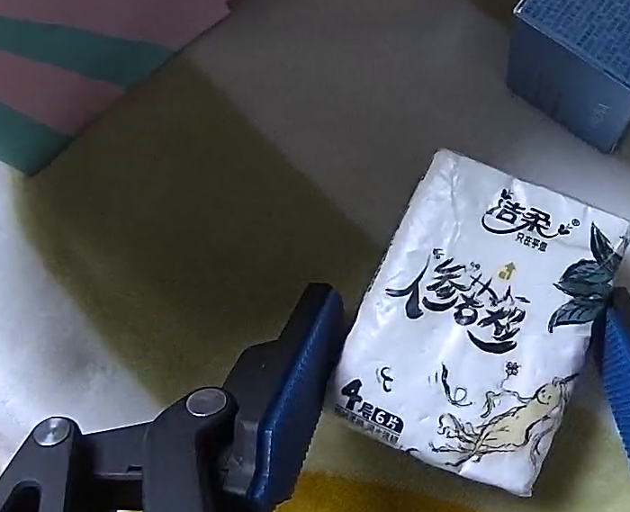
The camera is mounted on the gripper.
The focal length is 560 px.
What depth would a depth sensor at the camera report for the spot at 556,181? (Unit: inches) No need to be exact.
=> 5 inches.
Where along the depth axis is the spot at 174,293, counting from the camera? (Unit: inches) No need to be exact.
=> 6 inches.
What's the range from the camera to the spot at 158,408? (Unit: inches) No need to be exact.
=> 6 inches.
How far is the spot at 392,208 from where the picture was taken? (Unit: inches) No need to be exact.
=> 5 inches.
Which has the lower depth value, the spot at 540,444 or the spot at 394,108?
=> The spot at 540,444.
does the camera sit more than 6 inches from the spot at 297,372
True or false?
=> False.
